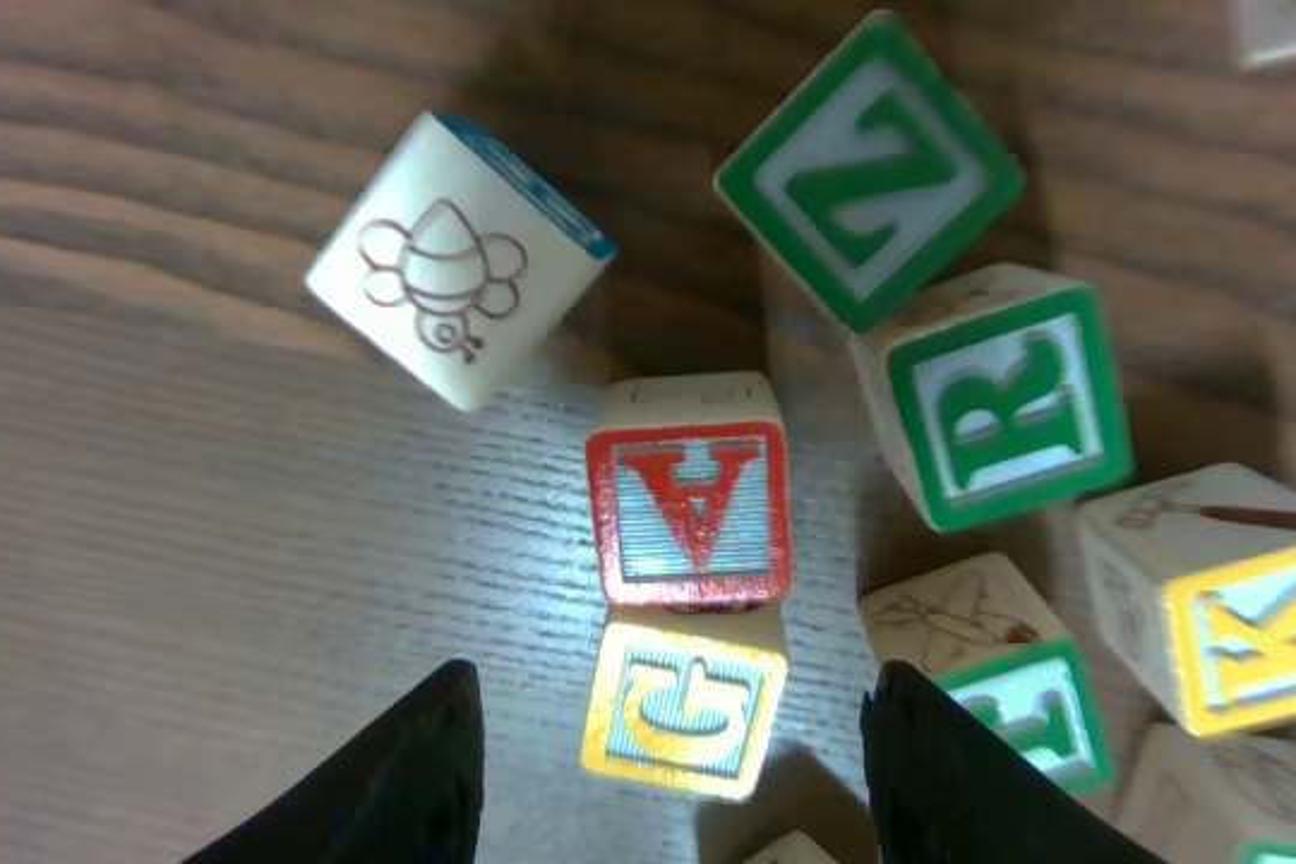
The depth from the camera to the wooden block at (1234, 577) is 115 mm.
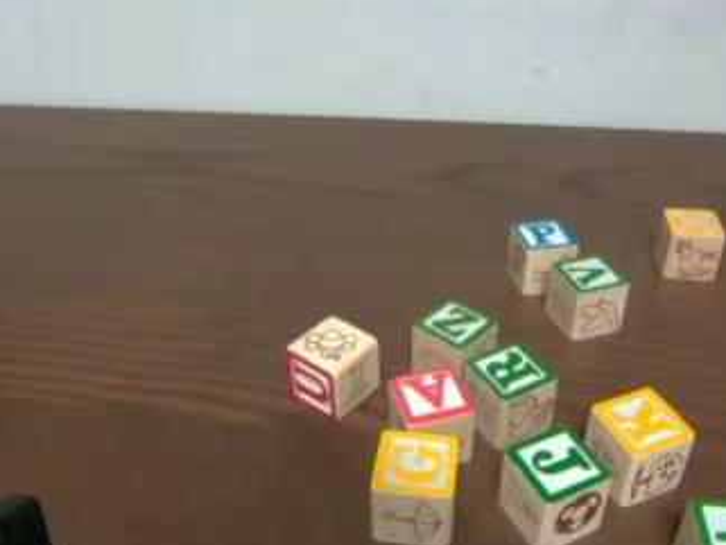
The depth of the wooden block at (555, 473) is 268 mm.
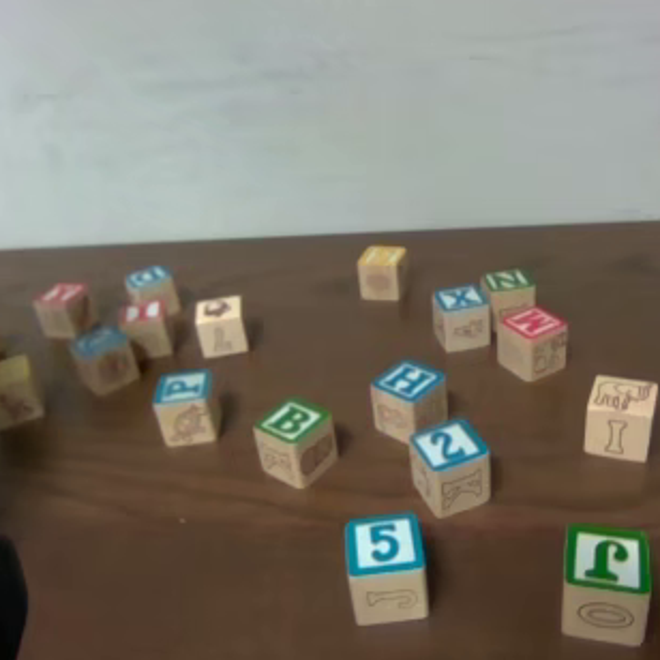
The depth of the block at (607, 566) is 255 mm.
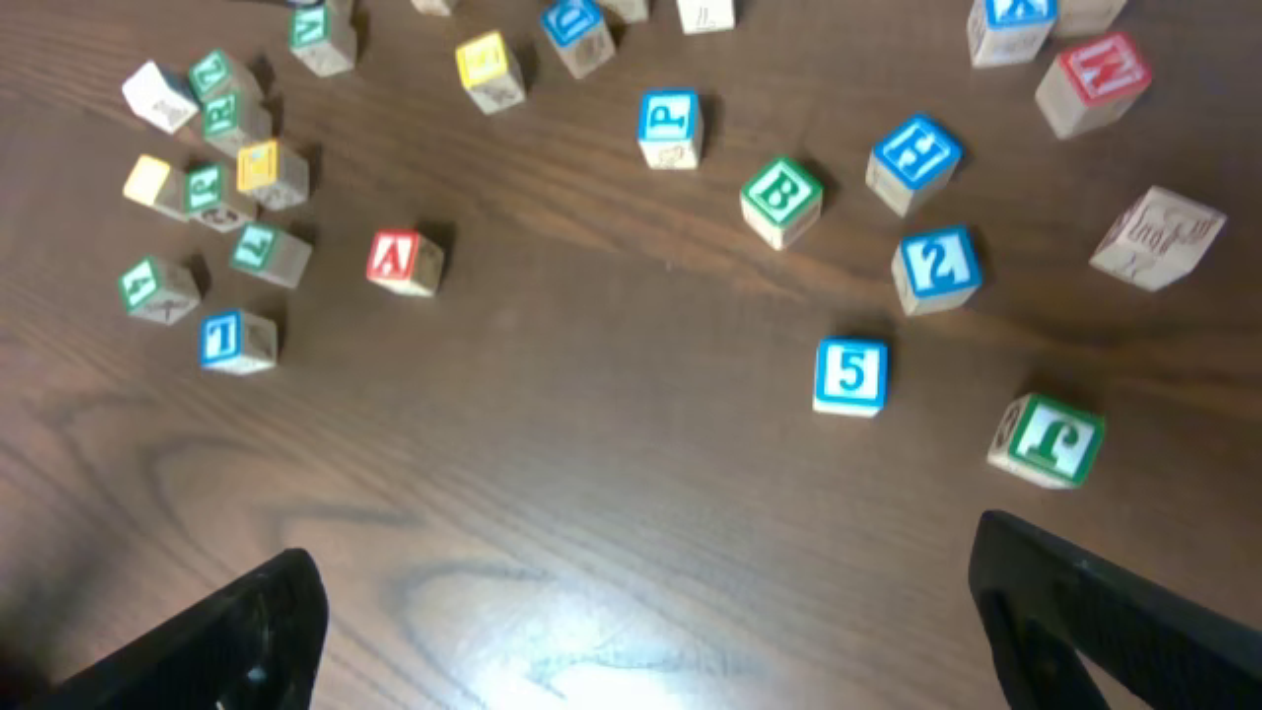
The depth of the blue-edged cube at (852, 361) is 290 mm.
